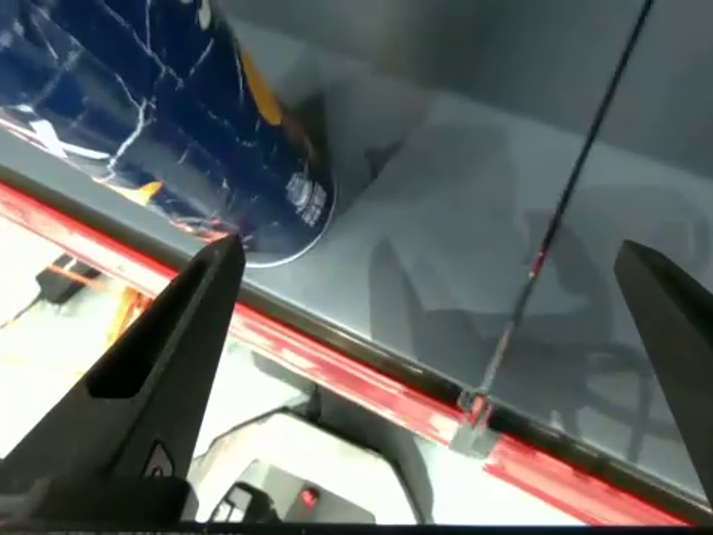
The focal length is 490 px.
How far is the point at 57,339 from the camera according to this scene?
1.405 metres

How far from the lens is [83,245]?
26.5cm

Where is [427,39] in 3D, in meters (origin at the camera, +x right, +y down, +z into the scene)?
(0.037, -0.119, 0.253)

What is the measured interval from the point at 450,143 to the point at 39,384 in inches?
59.44

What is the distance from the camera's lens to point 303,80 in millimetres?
261

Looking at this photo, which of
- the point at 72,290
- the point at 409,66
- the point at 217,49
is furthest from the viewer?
the point at 72,290

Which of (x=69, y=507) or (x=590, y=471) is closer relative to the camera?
(x=69, y=507)

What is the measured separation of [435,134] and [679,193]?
115 mm

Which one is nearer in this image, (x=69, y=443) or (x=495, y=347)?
(x=69, y=443)

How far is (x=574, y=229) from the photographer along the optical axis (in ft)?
0.709

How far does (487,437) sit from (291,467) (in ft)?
2.760

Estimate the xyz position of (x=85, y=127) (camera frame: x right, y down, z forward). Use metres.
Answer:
(-0.061, -0.032, 0.117)

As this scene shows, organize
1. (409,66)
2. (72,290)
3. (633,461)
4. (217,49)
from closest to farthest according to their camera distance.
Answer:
(217,49)
(633,461)
(409,66)
(72,290)

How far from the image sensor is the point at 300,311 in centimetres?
23.2

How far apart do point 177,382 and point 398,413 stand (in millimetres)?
146

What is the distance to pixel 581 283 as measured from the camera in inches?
8.26

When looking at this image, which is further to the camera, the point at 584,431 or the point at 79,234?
the point at 79,234

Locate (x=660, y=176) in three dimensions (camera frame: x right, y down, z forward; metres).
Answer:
(0.139, -0.042, 0.214)

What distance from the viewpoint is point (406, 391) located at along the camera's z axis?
211 millimetres

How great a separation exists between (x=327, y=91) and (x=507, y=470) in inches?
7.89

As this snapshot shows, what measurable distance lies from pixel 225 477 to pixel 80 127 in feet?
3.278

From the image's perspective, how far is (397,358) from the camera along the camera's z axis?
0.712 feet

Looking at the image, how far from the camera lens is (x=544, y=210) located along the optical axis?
0.725 ft
